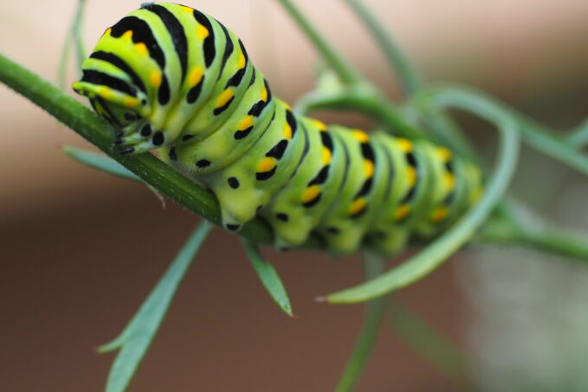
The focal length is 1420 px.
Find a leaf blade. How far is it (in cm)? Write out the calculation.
Pixel: (465, 222)
Edge pixels: (362, 301), (512, 119)
Size in pixels = √((512 - 362)² + (301 - 119)²) = 236 px
Actual size ≈ 2.0 cm
Distance = focal length × actual size / size in pixels = 1420 × 2.0 / 236 = 12.0 cm
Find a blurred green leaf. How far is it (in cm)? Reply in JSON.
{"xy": [147, 323], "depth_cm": 10.9}
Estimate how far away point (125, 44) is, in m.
0.107
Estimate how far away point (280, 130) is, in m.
0.118
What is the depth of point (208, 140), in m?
0.116
